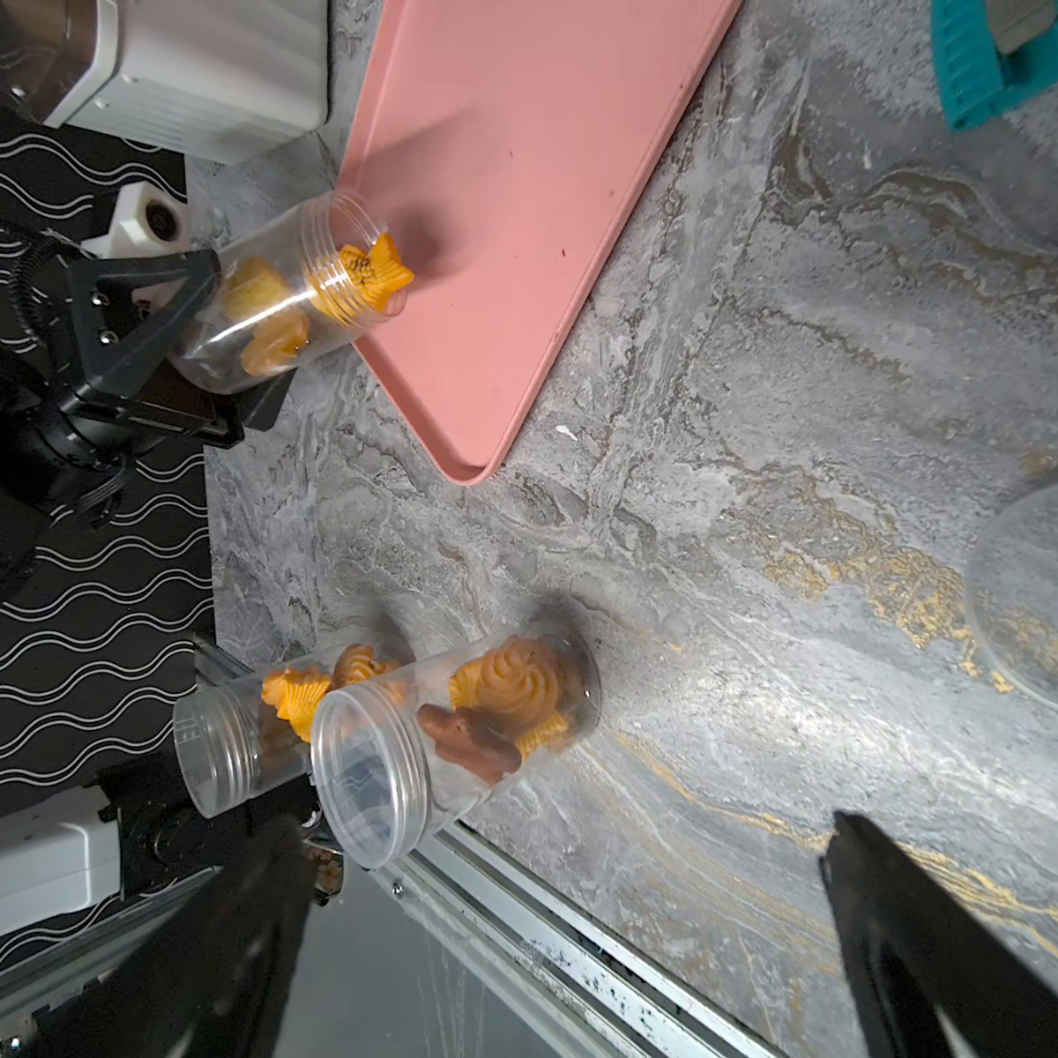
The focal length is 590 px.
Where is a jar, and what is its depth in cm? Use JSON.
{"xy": [431, 736], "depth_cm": 23.1}
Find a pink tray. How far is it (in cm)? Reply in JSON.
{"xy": [525, 100], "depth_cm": 29.0}
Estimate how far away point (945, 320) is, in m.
0.189
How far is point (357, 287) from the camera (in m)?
0.303
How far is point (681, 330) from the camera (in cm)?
25.0
